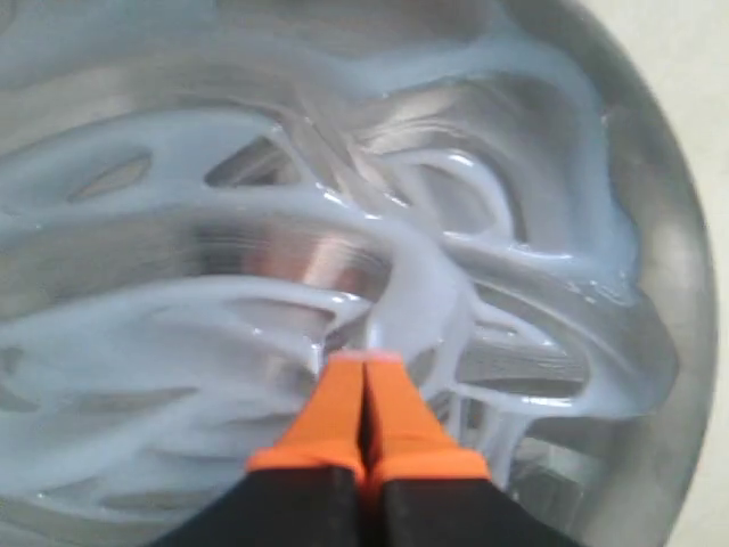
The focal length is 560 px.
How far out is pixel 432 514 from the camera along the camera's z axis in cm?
6.5

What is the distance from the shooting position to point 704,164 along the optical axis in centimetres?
16.3

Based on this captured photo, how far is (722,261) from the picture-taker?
6.78 inches

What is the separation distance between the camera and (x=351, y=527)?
0.202ft

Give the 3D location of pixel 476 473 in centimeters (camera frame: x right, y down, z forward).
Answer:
(1.6, 3.1, 7.7)

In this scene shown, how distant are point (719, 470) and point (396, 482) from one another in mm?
170

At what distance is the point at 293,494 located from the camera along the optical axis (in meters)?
0.07

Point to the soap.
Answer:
[171,329]

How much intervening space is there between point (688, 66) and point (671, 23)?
0.01 m

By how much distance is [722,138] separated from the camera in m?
0.16

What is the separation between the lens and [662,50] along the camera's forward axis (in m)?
0.15

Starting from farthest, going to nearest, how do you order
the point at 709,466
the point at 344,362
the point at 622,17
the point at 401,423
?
the point at 709,466, the point at 622,17, the point at 344,362, the point at 401,423

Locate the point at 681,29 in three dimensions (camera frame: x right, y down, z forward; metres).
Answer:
(0.085, -0.058, 0.151)

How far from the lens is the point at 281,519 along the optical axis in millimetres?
62

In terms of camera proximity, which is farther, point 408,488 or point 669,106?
point 669,106

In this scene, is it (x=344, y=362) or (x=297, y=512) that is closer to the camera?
(x=297, y=512)

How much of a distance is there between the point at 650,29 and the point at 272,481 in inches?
5.75
